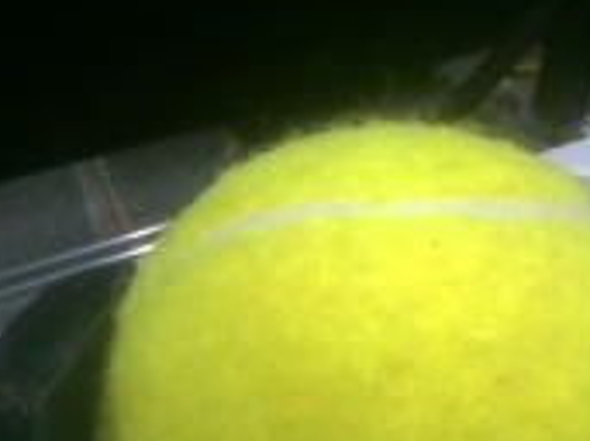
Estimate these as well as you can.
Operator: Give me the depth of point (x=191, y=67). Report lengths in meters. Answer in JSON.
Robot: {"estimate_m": 1.124}
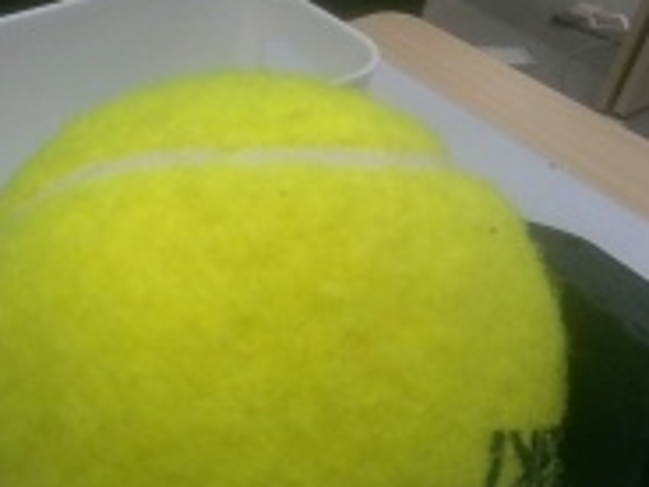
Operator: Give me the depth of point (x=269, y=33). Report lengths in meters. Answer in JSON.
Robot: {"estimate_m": 0.312}
